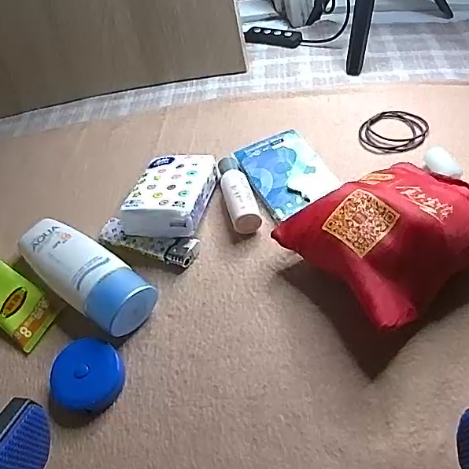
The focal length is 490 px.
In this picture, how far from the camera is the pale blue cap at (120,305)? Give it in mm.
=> 292 mm
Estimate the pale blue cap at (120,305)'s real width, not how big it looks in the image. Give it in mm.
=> 39 mm
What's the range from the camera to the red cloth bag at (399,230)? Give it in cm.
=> 26.8 cm
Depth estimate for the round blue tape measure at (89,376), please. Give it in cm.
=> 28.2 cm
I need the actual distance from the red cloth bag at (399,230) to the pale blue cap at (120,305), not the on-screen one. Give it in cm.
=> 17.3 cm
